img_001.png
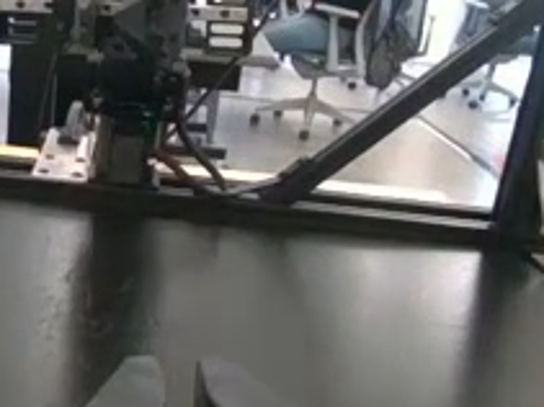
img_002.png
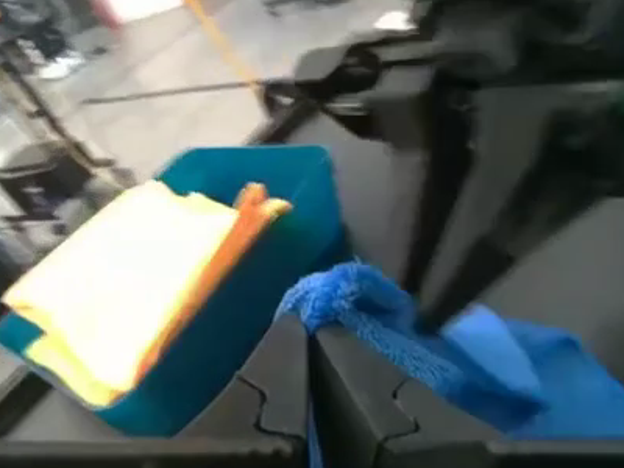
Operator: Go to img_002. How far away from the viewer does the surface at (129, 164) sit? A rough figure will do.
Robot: Approx. 132 in.
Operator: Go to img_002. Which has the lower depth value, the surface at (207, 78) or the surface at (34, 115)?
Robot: The surface at (34, 115).
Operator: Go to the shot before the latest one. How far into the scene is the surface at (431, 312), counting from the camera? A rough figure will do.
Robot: Approx. 25 in.
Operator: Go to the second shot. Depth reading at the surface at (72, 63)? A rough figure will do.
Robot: Approx. 192 in.
